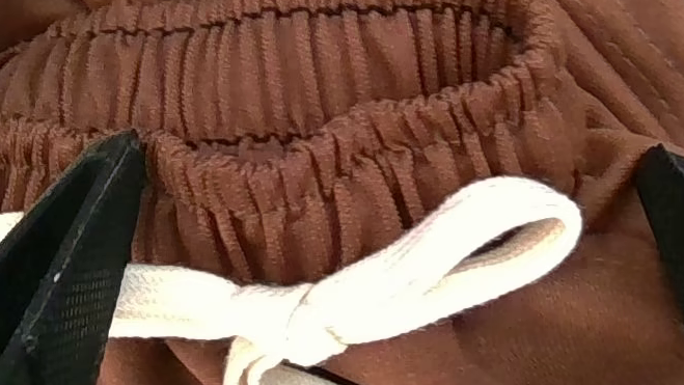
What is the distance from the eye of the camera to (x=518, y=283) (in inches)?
3.99

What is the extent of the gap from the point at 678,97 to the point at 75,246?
0.345ft

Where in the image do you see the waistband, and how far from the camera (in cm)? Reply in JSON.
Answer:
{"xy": [339, 88], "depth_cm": 11.5}

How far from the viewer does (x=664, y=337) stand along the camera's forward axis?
0.342 feet

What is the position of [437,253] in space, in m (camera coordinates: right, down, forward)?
(0.014, 0.009, 0.098)

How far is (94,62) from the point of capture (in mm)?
127

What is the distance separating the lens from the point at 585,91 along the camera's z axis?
120mm

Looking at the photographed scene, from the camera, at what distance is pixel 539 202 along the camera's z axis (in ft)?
0.32

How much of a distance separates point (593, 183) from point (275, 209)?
0.05 metres

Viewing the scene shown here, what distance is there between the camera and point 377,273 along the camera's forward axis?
0.10m

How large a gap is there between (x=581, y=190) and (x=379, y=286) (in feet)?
0.13

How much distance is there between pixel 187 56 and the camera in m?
0.12

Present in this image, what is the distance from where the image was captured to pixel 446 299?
3.96 inches

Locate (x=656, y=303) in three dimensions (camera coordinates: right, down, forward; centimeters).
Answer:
(5.0, 1.7, 10.6)

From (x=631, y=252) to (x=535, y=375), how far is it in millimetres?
26

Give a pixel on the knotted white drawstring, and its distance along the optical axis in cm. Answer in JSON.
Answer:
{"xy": [318, 306], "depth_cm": 10.2}
